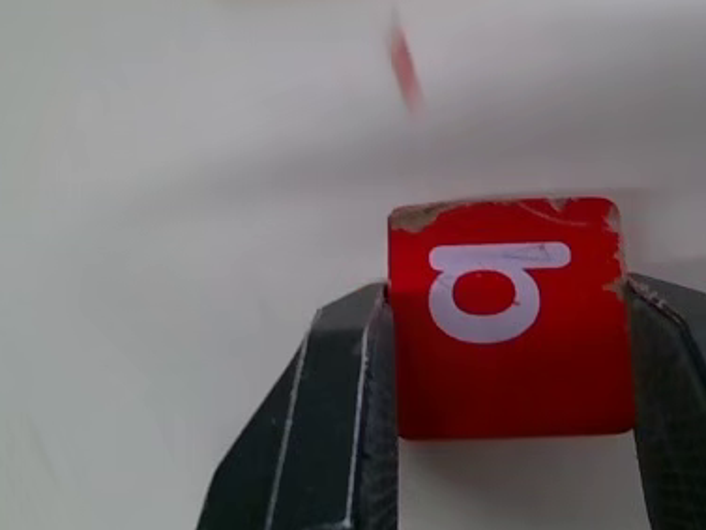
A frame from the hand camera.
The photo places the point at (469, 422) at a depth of 0.091 m.
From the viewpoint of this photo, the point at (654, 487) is 0.081 m away.
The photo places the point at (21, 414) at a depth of 0.109 m.
